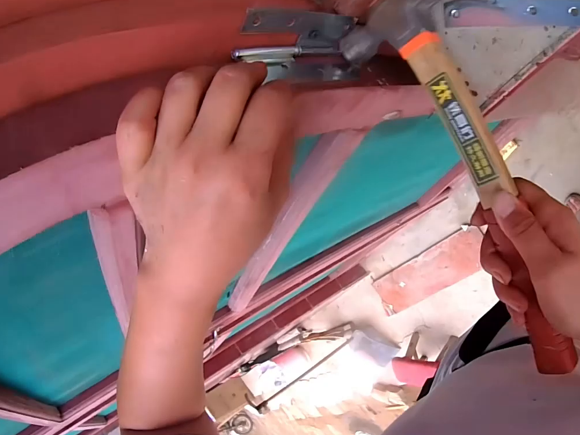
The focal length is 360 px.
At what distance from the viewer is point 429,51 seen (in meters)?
0.192

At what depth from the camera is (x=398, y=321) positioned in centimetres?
180.0

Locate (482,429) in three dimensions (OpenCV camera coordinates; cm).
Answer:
(11.8, 13.5, 17.2)

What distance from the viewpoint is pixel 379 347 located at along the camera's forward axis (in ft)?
6.399

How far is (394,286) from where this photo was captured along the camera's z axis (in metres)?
1.748

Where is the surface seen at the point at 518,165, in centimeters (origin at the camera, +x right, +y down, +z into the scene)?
(80.5, -21.5, 108.5)

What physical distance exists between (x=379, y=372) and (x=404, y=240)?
879mm

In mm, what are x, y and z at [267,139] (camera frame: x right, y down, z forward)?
(-11, -36, 160)

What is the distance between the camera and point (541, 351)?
0.609 feet

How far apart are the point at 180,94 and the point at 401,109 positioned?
233mm

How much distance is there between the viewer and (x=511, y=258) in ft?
0.632

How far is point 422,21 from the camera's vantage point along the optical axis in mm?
192

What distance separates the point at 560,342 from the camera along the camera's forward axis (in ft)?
0.569

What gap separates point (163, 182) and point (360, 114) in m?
0.180

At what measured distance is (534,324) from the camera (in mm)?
187
